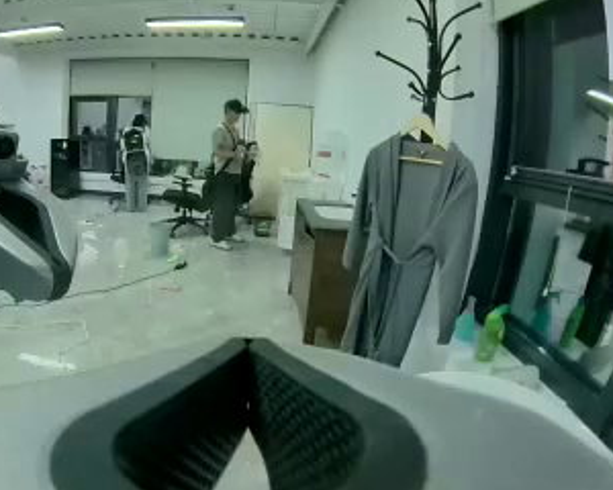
### Could you work out the distance between pixel (444, 15) and the robe at pixel (411, 246) in m?
They're about 1.04 m apart.

### what is distance of pixel (358, 156) to the camera
Answer in m.
That's 2.44 m.

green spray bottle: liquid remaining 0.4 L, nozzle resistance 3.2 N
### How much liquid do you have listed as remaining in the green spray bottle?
The green spray bottle is listed as having 0.4 L of liquid remaining.

### What's the depth of pixel (444, 15) in this frame in m?
It's about 1.11 m away.

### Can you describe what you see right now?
I see a bright indoor room with a robe hanging from a coat rack near a window, a cabinet beside it, and two people standing farther back near some office chairs.

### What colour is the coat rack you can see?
The coat rack is black.

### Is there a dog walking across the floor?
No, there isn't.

### is pixel (485, 180) behind pixel (66, 319) depth-wise
no

